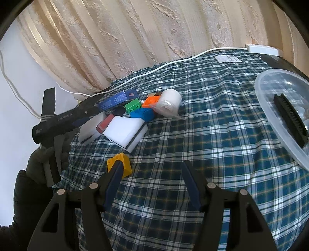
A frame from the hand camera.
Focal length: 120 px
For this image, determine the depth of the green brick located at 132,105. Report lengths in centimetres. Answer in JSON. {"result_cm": 23.8}
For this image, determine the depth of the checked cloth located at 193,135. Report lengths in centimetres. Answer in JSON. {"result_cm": 16.4}
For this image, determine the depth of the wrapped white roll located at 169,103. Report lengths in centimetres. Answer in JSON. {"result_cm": 18.6}
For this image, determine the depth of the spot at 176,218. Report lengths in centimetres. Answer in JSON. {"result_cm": 10.1}
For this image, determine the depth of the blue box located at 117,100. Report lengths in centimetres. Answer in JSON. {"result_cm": 26.6}
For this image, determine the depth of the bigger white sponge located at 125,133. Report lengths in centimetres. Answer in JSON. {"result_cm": 19.1}
